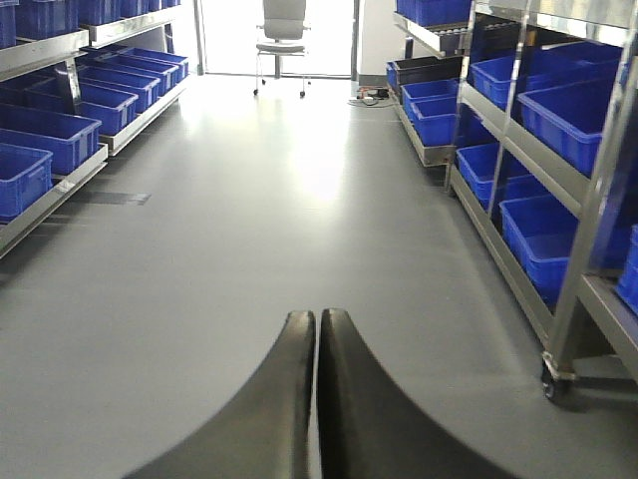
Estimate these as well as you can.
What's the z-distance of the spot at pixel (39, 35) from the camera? approx. 191.1cm
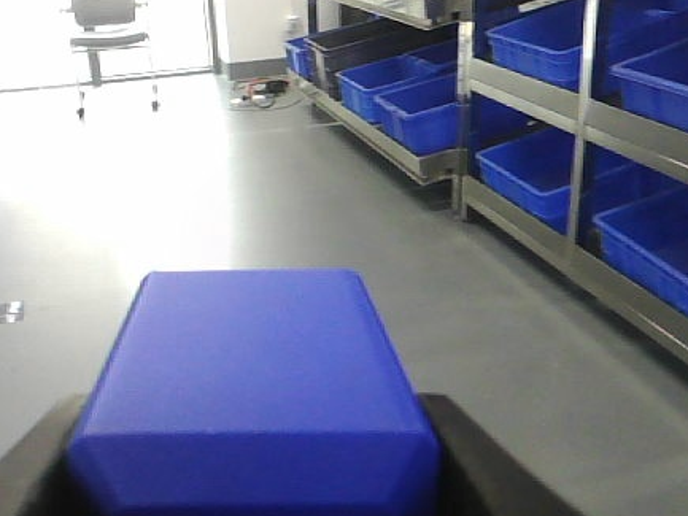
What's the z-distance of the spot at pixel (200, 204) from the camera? approx. 310.8cm
